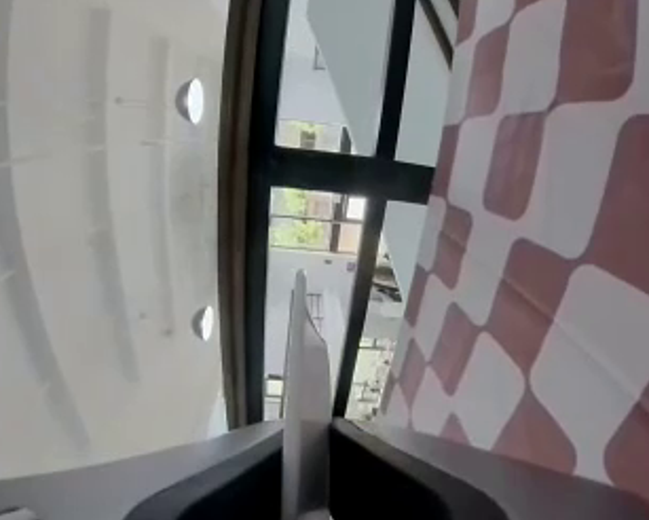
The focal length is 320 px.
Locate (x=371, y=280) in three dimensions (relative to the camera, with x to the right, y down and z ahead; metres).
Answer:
(0.077, 0.033, 0.525)

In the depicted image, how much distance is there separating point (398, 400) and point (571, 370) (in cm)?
30.9

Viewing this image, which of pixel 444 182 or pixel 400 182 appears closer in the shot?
pixel 444 182

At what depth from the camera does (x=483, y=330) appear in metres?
0.251

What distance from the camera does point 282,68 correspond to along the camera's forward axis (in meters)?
0.401

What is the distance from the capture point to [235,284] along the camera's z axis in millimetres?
494

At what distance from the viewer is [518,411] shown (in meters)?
0.191

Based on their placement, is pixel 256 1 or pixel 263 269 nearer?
pixel 256 1

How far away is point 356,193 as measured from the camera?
0.461m

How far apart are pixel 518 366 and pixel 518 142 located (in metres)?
0.167

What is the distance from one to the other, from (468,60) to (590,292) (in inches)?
10.76

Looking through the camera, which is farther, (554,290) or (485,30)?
(485,30)

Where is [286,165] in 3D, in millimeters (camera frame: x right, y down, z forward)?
(-54, -134, 442)

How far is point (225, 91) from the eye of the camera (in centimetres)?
39.6

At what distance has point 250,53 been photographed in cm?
37.4

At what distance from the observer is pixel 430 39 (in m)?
1.525

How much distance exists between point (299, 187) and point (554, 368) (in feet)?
1.252

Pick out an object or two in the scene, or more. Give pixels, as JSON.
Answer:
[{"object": "plate", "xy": [297, 345]}]
